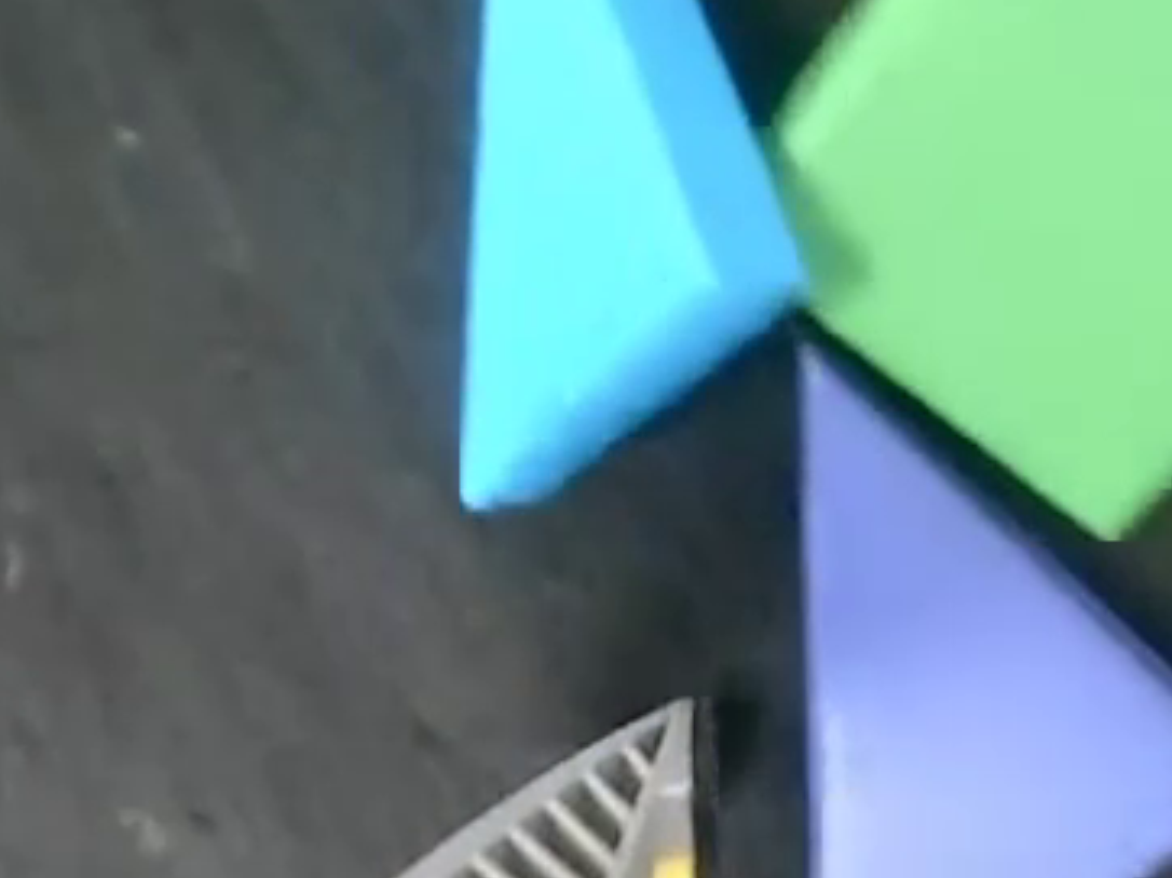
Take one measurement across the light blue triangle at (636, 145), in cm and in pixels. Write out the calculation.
Actual span ≈ 1.9 cm
Endpoints: (476, 137), (766, 153)
Span in the image = √((766 − 476)² + (153 − 137)²) = 290 px
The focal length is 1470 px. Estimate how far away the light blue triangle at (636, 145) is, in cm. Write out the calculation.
Depth = focal length × actual span / span in the image = 1470 × 1.9 / 290 = 9.6 cm
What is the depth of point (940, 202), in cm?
9.5
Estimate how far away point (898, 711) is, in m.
0.110
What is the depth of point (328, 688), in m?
0.122
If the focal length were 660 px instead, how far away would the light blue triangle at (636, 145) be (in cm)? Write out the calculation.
Depth = focal length × actual span / span in the image = 660 × 1.9 / 290 = 4.3 cm
